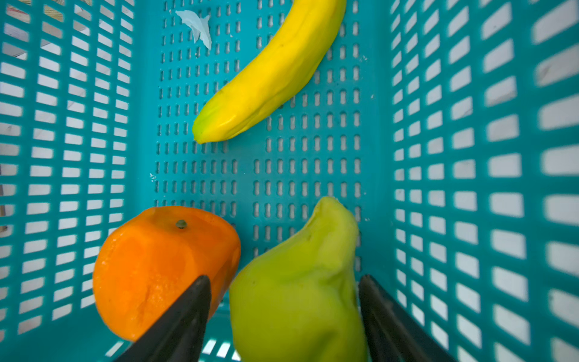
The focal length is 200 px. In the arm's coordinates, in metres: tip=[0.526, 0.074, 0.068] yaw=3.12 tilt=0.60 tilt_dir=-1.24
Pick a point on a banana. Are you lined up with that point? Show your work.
Banana: at (269, 79)
Where the gripper would land, going straight down: (279, 287)
Gap right in the picture ≈ -0.011 m
Gap up in the picture ≈ 0.106 m
Picture right, in the arm's axes = (cos(yaw), sin(yaw)) = (cos(3.12), sin(3.12)) = (-1.000, 0.022)
Picture up, in the arm's axes = (-sin(yaw), cos(yaw)) = (-0.022, -1.000)
Move = gap right * picture right + gap up * picture up = -0.011 * (-1.000, 0.022) + 0.106 * (-0.022, -1.000) = (0.009, -0.106) m
Target = tip + move = (0.526, 0.074) + (0.009, -0.106) = (0.535, -0.032) m
Length of the move = sqrt(0.009^2 + (-0.106)^2) = 0.106 m
Lined up (within 0.02 m)? 0.106 >= 0.02, so no
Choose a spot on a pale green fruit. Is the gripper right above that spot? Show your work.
Pale green fruit: at (298, 282)
Where the gripper would land, going straight down: (279, 287)
Gap right in the picture ≈ 0.011 m
Gap up in the picture ≈ 0.010 m
Picture right, in the arm's axes = (cos(yaw), sin(yaw)) = (cos(3.12), sin(3.12)) = (-1.000, 0.022)
Picture up, in the arm's axes = (-sin(yaw), cos(yaw)) = (-0.022, -1.000)
Move = gap right * picture right + gap up * picture up = 0.011 * (-1.000, 0.022) + 0.010 * (-0.022, -1.000) = (-0.011, -0.010) m
Target = tip + move = (0.526, 0.074) + (-0.011, -0.010) = (0.515, 0.064) m
Length of the move = sqrt((-0.011)^2 + (-0.010)^2) = 0.015 m
Lined up (within 0.02 m)? 0.015 < 0.02, so yes
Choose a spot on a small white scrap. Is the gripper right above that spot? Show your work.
Small white scrap: at (197, 24)
Where the gripper would land, going straight down: (279, 287)
Gap right in the picture ≈ -0.078 m
Gap up in the picture ≈ 0.167 m
Picture right, in the arm's axes = (cos(yaw), sin(yaw)) = (cos(3.12), sin(3.12)) = (-1.000, 0.022)
Picture up, in the arm's axes = (-sin(yaw), cos(yaw)) = (-0.022, -1.000)
Move = gap right * picture right + gap up * picture up = -0.078 * (-1.000, 0.022) + 0.167 * (-0.022, -1.000) = (0.074, -0.169) m
Target = tip + move = (0.526, 0.074) + (0.074, -0.169) = (0.600, -0.095) m
Length of the move = sqrt(0.074^2 + (-0.169)^2) = 0.184 m
Lined up (within 0.02 m)? 0.184 >= 0.02, so no
